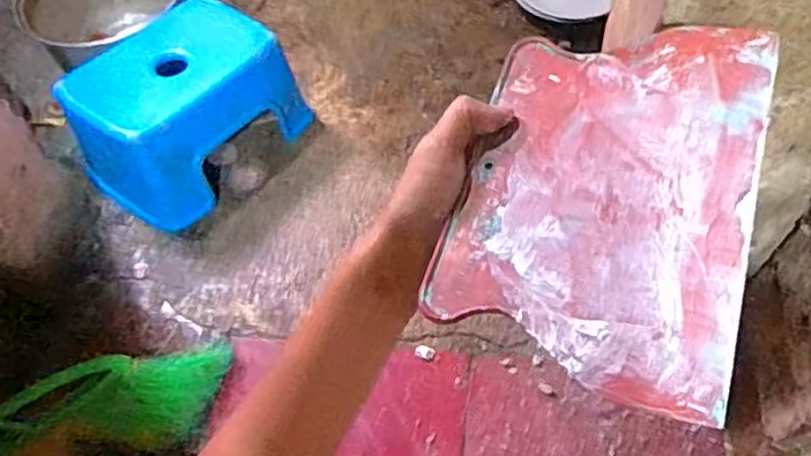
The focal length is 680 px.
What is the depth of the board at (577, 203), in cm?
34.1
